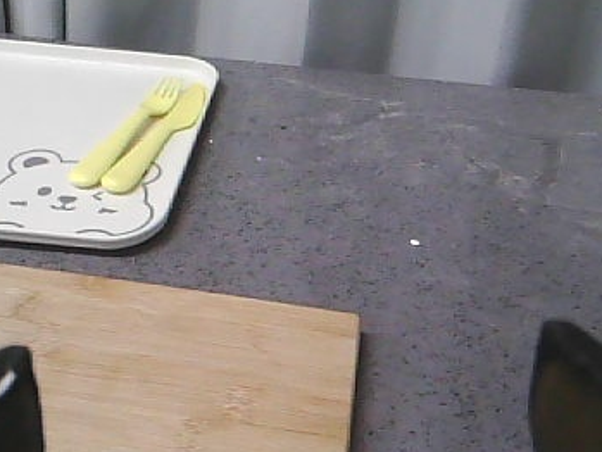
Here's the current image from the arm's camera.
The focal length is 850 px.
Would you say the spot at pixel x=100, y=207 or the spot at pixel x=85, y=411 is farther from the camera? Answer: The spot at pixel x=100, y=207.
Range to the spot at pixel x=152, y=9? Answer: 77.3 centimeters.
depth of the spot at pixel x=68, y=418 Answer: 38.4 centimeters.
Please compute the straight-line distance between the spot at pixel x=192, y=121 and the spot at pixel x=309, y=192. Answer: 11.6 centimeters.
Looking at this photo, is the spot at pixel x=309, y=192 farther from the camera than the spot at pixel x=118, y=56? True or false? Answer: False.
What's the depth to the spot at pixel x=192, y=121? Answer: 63.2 centimeters.
